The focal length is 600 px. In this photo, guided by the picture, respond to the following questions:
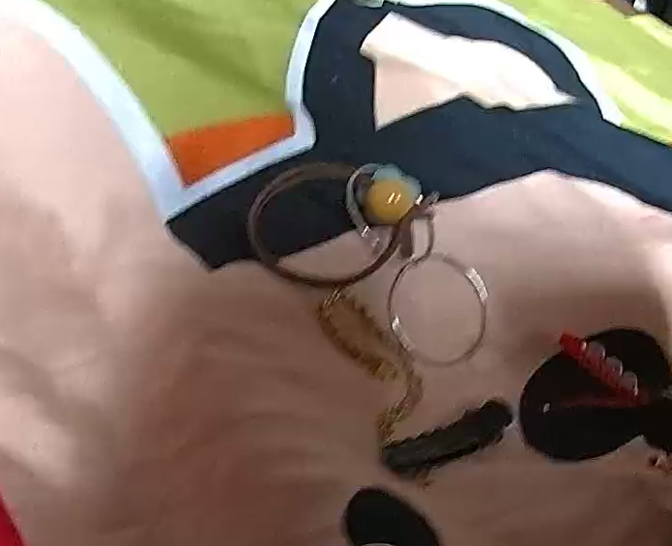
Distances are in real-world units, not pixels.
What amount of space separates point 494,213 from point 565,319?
0.06m

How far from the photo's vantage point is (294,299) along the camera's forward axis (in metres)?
0.22

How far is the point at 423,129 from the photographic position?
270 mm

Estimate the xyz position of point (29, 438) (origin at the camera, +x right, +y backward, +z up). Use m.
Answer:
(-0.087, -0.148, -0.044)

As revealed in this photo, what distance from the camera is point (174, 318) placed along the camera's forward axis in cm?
18.9

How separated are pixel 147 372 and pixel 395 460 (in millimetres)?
82

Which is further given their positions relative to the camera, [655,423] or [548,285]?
[548,285]

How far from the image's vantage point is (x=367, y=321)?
226mm

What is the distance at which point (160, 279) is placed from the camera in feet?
0.65

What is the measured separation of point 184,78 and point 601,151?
0.765 ft

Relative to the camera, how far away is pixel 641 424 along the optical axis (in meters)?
0.17

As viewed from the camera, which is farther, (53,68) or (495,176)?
(495,176)

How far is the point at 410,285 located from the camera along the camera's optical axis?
0.776 feet

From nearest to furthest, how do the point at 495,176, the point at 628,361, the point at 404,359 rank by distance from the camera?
the point at 404,359, the point at 628,361, the point at 495,176

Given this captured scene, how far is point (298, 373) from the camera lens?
7.54 inches

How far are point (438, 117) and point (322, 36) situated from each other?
0.07 m

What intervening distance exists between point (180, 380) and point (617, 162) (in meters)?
0.28

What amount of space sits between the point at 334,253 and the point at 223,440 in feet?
0.32

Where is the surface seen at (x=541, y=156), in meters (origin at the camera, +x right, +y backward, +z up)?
(0.106, -0.295, 0.065)

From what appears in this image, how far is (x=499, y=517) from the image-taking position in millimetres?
170

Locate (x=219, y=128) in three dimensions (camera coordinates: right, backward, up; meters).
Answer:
(-0.044, -0.228, 0.059)

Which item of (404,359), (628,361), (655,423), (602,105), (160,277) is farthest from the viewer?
(602,105)

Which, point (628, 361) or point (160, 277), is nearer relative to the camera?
point (160, 277)
